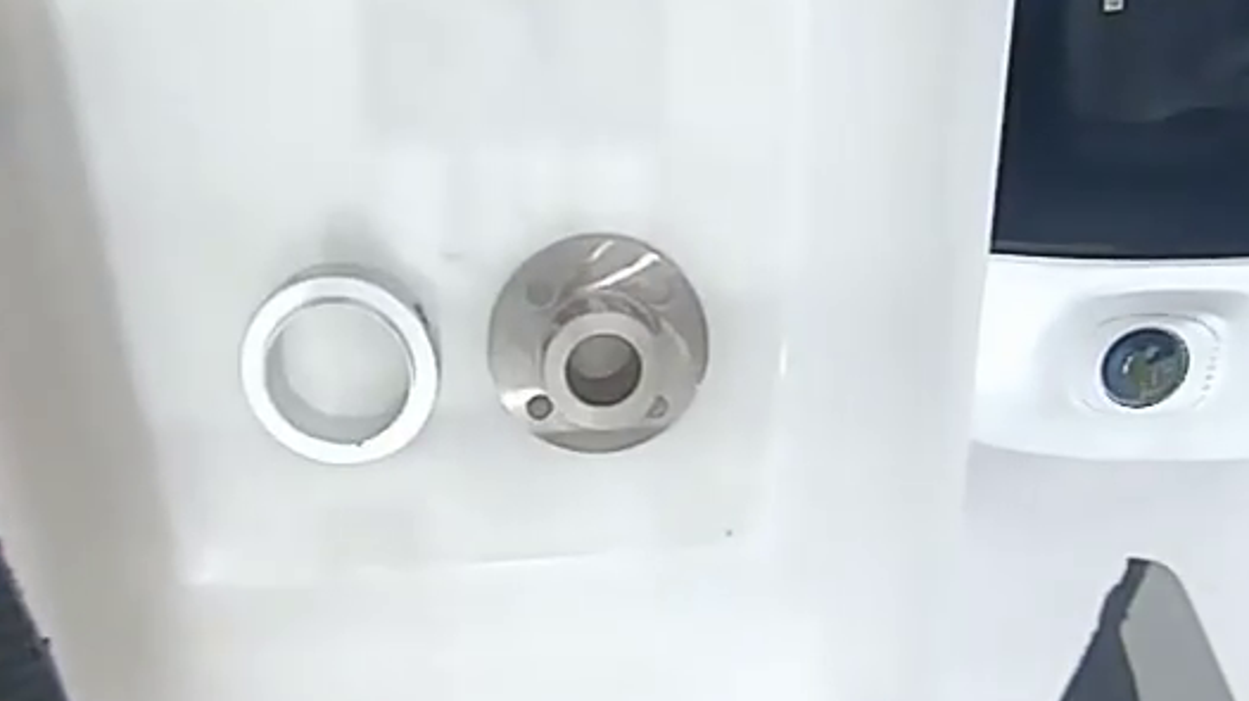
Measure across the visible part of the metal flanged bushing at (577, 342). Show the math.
Actual size ≈ 5.4 cm
Endpoints: (490, 342), (706, 342)
Size in pixels = 706 − 490 = 216 px
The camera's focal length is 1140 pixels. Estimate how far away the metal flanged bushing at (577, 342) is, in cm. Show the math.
Depth = focal length × actual size ÷ size in pixels = 1140 × 5.4 ÷ 216 = 28.5 cm
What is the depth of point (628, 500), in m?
0.32
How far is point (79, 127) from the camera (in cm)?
26.8
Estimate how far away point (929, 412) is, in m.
0.22
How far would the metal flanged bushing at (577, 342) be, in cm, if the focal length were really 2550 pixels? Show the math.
Depth = focal length × actual size ÷ size in pixels = 2550 × 5.4 ÷ 216 = 63.8 cm
